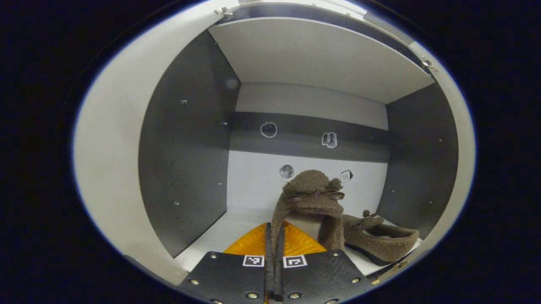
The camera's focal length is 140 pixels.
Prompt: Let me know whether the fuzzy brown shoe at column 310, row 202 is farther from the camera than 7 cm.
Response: yes

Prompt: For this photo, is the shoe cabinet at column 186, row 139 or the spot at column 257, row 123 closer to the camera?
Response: That's the shoe cabinet at column 186, row 139.

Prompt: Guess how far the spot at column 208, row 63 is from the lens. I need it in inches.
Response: About 6.5 in.

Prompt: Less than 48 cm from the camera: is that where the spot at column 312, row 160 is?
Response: yes

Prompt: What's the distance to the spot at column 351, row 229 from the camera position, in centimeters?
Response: It's 19.3 cm away.

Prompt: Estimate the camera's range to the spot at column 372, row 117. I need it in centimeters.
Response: It's roughly 34.7 cm from the lens.

